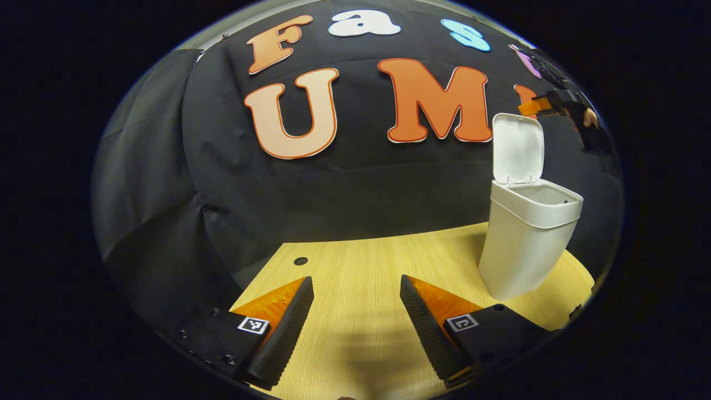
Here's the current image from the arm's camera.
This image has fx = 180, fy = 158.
Which is further off, the point at (389, 100) or the point at (281, 156)?
Answer: the point at (281, 156)
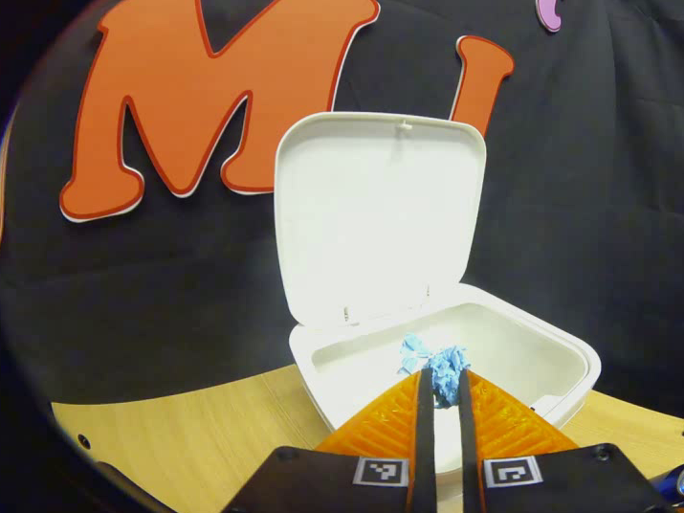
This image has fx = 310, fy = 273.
Which is further off, the point at (576, 249) or the point at (642, 218)?
Answer: the point at (576, 249)
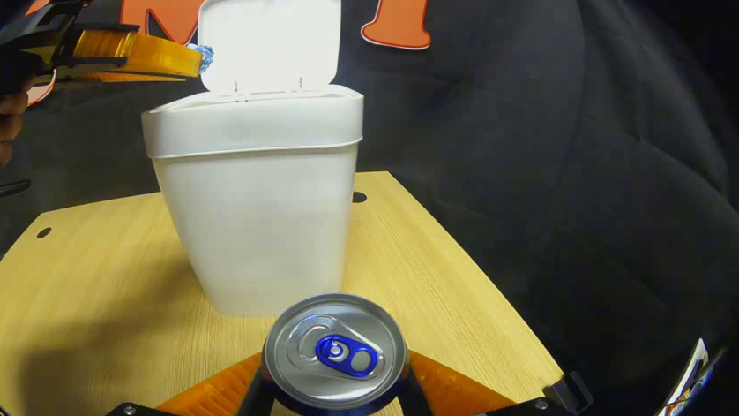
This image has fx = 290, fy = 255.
Which is further off, the open bin at pixel (253, 192) or the desktop at pixel (99, 298)?
Answer: the desktop
